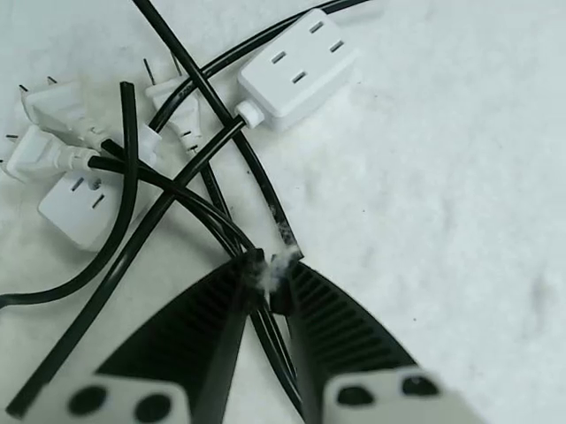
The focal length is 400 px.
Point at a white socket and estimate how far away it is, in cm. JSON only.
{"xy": [297, 66], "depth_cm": 16.5}
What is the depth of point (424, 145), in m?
0.180
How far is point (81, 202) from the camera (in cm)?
16.6
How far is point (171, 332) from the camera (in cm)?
9.5
